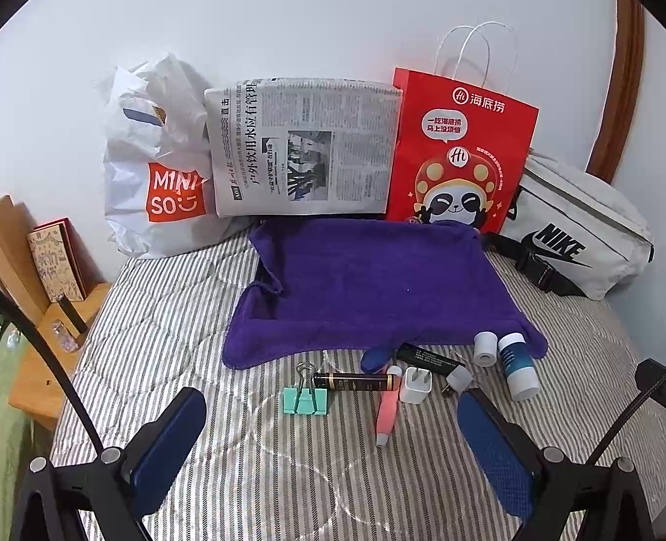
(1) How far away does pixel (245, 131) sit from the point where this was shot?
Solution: About 14.7 inches.
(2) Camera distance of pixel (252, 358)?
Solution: Looks like 11.7 inches.
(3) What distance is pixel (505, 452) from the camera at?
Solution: Roughly 2.6 inches from the viewpoint.
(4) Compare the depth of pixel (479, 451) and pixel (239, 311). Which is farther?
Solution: Pixel (239, 311) is further away.
